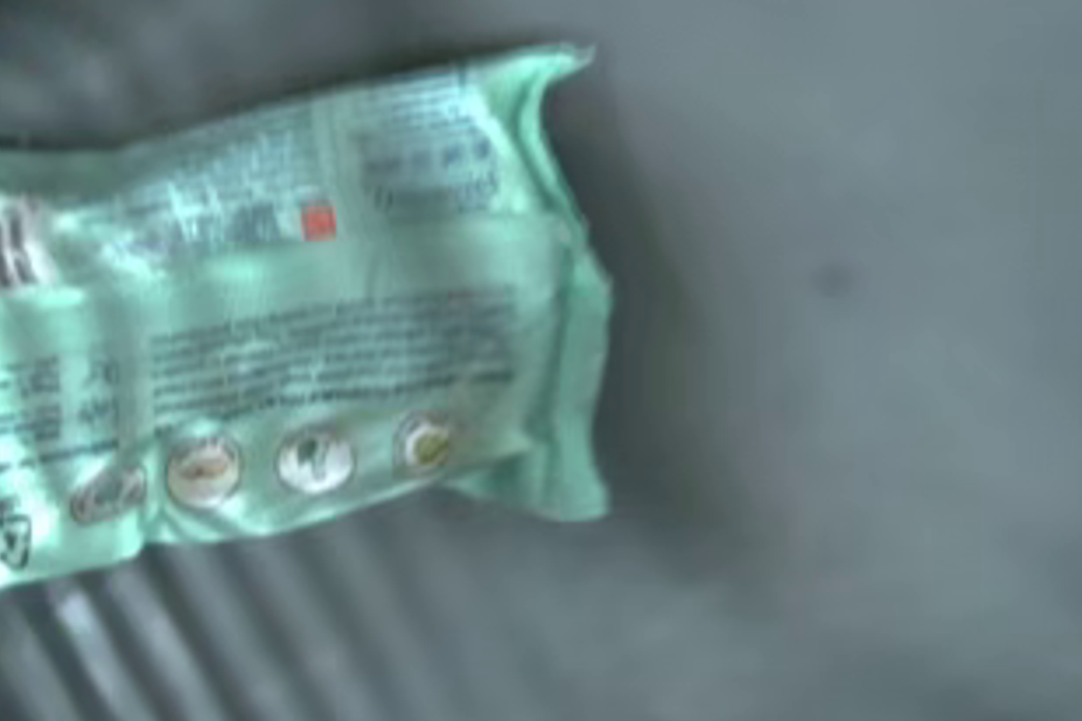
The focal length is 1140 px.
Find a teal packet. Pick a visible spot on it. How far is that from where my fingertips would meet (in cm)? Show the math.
Where the fingertips would meet: at (552, 661), depth: about 9.5 cm
Teal packet: at (253, 320), depth: about 18.5 cm
Forward = object depth - fingertip depth = 18.5 - 9.5 = 9.0 cm
Right of the fingertips: about -4.9 cm
Down from the fingertips: about -2.4 cm
Distance = sqrt(forward^2 + right^2 + down^2) = sqrt(9.0^2 + (-4.9)^2 + (-2.4)^2) = 10.5 cm
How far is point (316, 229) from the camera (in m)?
0.187
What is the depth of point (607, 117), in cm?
20.9
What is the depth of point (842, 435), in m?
0.210
